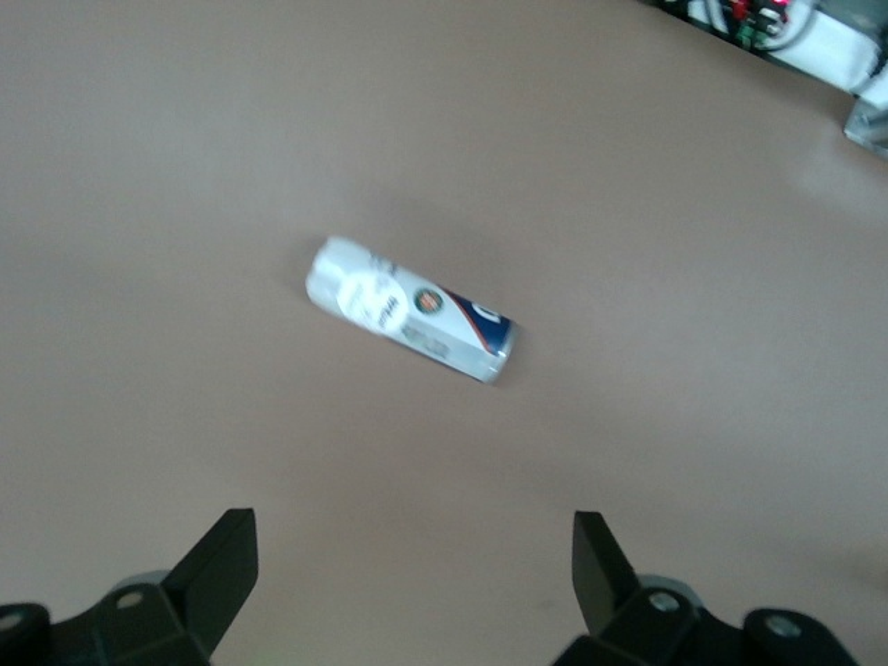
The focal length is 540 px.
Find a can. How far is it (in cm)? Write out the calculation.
Position in the image: (353, 283)
Opposite edges: (313, 264), (507, 358)
Apparent size = √((507 − 313)² + (358 − 264)²) = 216 px
Actual size ≈ 21.6 cm
Depth = focal length × actual size / apparent size = 540 × 21.6 / 216 = 54.0 cm
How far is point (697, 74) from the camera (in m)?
0.592
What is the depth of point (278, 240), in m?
0.594
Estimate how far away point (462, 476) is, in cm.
64.2
